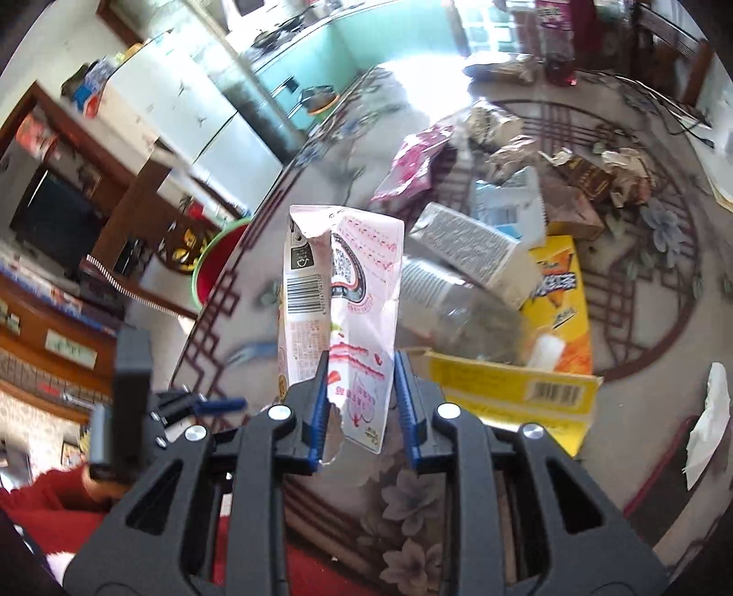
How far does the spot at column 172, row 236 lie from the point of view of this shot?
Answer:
64.7cm
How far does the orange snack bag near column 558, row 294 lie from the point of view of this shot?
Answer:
18.3cm
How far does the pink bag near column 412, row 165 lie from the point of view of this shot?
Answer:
31.8cm
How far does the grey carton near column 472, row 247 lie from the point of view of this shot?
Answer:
19.8cm
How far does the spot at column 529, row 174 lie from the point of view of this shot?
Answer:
20.8cm
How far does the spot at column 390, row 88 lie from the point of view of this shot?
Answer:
49.3cm
